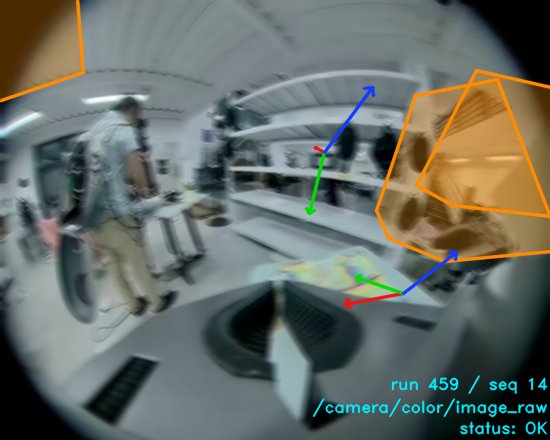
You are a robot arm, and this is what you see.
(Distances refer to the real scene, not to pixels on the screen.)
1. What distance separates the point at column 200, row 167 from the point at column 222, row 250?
Roughly 3.60 m.
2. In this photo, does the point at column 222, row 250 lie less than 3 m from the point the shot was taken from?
Yes.
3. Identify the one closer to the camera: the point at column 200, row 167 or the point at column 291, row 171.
The point at column 291, row 171.
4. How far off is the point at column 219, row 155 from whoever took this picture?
Roughly 4.37 m.
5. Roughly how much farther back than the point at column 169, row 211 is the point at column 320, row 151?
Roughly 0.32 m.
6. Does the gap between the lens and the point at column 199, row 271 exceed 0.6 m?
Yes.
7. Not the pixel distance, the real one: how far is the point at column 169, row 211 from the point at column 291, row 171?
Roughly 1.01 m.
